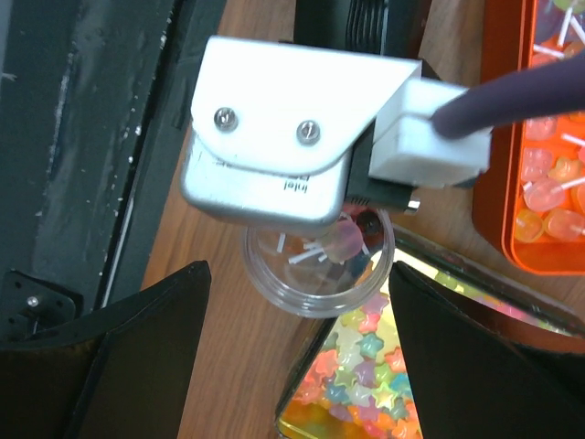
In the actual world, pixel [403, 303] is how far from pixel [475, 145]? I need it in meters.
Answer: 0.075 m
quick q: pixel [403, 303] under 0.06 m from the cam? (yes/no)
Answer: no
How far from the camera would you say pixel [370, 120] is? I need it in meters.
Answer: 0.082 m
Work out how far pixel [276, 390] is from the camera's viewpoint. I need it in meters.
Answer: 0.318 m
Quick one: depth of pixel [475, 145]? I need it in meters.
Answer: 0.064 m
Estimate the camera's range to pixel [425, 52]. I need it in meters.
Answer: 0.229 m
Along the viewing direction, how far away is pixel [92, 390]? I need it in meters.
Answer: 0.066 m
